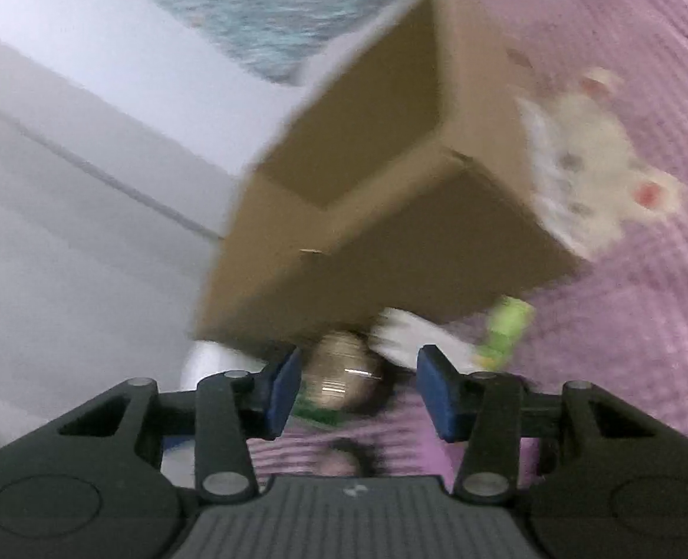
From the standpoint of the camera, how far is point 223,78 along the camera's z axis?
4.302 feet

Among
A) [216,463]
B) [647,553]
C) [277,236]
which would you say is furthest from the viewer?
[277,236]

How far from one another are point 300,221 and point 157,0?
44.23 inches

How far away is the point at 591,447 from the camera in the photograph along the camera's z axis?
0.061 meters

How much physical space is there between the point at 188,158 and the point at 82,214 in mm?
392

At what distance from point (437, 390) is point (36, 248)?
135.6 cm

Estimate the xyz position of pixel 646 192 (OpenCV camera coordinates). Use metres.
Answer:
(0.186, -0.054, 0.219)

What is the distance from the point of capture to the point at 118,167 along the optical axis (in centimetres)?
121.3

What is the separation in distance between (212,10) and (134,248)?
80.2 cm

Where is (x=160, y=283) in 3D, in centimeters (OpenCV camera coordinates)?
(-59.9, 1.2, 134.1)

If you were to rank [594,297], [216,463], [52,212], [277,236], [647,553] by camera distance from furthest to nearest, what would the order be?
1. [52,212]
2. [277,236]
3. [594,297]
4. [216,463]
5. [647,553]

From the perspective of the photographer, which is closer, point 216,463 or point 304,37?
point 216,463

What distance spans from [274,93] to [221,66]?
0.675 feet

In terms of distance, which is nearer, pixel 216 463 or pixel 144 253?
pixel 216 463

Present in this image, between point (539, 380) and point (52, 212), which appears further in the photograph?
point (52, 212)

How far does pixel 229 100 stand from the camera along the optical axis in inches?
54.05

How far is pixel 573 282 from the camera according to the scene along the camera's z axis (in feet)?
0.800

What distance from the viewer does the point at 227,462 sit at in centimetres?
6.6

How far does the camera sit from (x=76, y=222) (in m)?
1.181

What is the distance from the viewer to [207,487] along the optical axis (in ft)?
0.191

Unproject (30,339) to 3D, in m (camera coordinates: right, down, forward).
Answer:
(-0.893, 0.171, 1.006)

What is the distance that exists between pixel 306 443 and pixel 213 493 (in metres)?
0.364

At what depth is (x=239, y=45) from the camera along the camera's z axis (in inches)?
48.62
